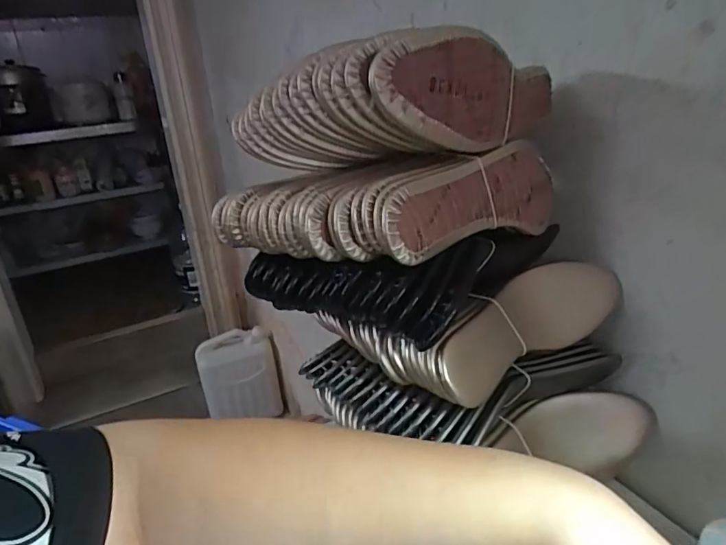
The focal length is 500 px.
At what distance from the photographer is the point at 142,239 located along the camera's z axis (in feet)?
8.601

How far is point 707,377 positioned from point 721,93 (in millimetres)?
231

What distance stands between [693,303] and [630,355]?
0.083 meters

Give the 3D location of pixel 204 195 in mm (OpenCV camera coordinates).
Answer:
(-600, -289, 1897)

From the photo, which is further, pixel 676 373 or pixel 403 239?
pixel 676 373

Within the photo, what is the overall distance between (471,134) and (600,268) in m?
0.221

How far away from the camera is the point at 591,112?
45.1cm

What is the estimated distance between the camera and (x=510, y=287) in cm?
49.7

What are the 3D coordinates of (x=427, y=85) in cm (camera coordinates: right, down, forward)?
(4.2, -12.0, 32.2)

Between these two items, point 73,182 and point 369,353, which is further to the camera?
point 73,182

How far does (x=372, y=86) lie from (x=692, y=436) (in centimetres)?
41.6

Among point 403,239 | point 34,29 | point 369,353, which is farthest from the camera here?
point 34,29

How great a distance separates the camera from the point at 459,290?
1.098 ft

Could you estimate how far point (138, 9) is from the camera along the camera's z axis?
1.704m

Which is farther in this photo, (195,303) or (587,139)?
(195,303)

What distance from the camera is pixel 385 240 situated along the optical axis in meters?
0.324

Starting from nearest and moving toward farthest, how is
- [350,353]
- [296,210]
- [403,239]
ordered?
1. [403,239]
2. [296,210]
3. [350,353]

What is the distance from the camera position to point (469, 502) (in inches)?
8.52

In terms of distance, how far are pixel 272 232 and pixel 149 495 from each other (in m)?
0.199

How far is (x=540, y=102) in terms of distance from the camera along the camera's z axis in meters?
0.441

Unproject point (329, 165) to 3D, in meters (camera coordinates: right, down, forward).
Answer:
(-0.029, -0.092, 0.430)

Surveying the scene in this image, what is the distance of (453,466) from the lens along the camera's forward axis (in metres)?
0.233
